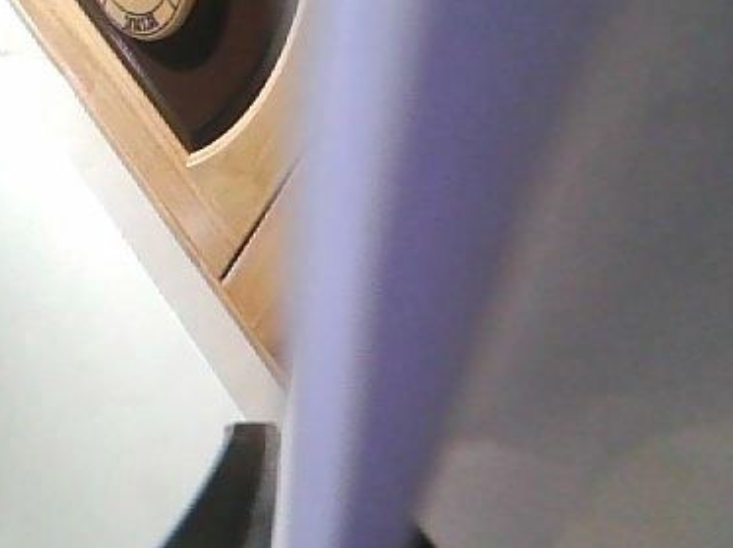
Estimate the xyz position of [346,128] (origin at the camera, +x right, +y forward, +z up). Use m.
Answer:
(-0.005, 0.236, 0.036)

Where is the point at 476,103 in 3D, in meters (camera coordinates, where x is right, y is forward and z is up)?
(0.016, 0.143, 0.025)

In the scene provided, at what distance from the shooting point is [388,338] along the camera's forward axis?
0.536 ft

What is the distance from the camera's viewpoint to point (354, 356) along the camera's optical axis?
5.64 inches

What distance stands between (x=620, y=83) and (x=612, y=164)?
32 millimetres

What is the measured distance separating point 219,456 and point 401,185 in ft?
0.26

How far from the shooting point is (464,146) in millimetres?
134

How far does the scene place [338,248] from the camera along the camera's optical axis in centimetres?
26.6

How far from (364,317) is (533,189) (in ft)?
0.73

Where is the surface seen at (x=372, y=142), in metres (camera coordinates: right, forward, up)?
(0.001, 0.194, 0.026)

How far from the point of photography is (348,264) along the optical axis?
0.772 feet

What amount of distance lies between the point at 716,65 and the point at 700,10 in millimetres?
20

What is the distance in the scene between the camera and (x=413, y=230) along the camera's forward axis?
169 mm

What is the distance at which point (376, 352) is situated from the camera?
157mm

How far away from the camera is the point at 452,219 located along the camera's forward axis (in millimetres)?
198

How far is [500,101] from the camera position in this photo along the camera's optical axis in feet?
0.66

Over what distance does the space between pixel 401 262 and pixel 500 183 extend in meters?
0.17

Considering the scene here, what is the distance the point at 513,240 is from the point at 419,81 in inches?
8.13
